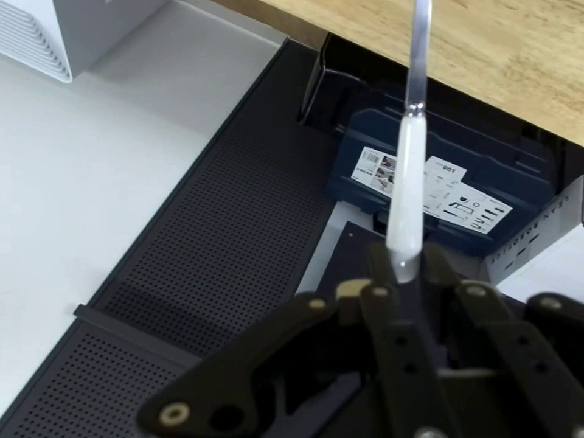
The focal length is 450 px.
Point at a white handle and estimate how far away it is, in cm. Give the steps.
Location: (404, 219)
Opposite edges: (401, 283), (413, 117)
Span in pixels = sqrt((413 - 401)**2 + (283 - 117)**2) = 166 px
Physical span ~ 5.9 cm
Distance = focal length * physical span / span in pixels = 450 * 5.9 / 166 = 16.0 cm
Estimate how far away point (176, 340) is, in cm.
76.5
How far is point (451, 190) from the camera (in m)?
0.83
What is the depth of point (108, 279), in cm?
79.4
